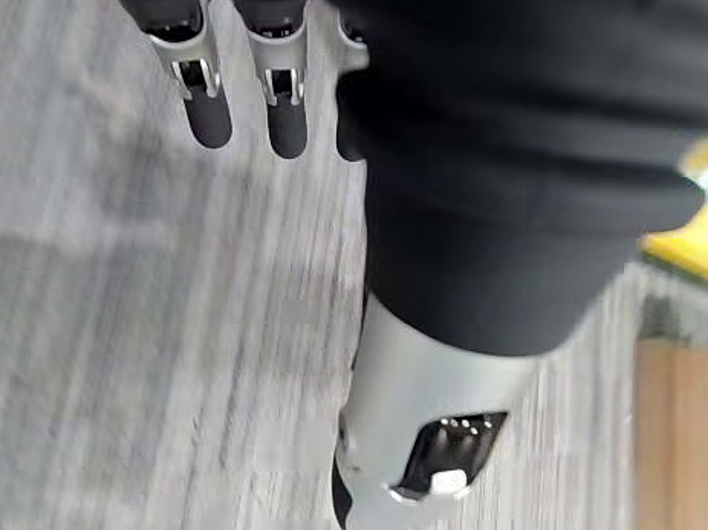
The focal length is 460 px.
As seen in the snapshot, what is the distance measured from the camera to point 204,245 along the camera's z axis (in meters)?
0.510

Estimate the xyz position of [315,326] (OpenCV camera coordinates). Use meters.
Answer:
(-0.049, 0.077, 0.580)

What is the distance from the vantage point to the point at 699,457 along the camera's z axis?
1.035 meters

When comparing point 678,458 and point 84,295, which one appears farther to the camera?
point 678,458

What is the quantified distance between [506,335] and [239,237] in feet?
1.584

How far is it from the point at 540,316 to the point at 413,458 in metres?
0.045

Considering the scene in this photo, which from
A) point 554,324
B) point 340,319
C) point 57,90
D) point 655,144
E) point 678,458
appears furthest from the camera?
point 678,458

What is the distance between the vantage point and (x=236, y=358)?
518mm

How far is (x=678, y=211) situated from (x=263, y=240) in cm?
51.3

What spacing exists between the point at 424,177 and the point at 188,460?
0.503 m

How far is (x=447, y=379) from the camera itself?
8.8 centimetres

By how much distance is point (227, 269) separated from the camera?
1.715 feet

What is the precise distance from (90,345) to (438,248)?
0.460 meters

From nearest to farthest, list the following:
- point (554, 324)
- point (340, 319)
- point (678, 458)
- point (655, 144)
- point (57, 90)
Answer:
point (655, 144) → point (554, 324) → point (57, 90) → point (340, 319) → point (678, 458)

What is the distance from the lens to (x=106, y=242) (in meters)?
0.455

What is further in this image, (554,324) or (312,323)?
(312,323)

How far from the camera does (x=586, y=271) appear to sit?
0.071 m

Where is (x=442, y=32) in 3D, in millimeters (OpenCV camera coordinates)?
(10, -27, 53)

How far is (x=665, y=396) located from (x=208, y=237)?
112.8 centimetres

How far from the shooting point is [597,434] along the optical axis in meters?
0.945

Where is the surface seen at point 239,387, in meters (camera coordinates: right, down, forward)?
(-0.130, 0.138, 0.517)

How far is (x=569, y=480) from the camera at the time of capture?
34.98 inches

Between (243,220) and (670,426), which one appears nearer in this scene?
(243,220)
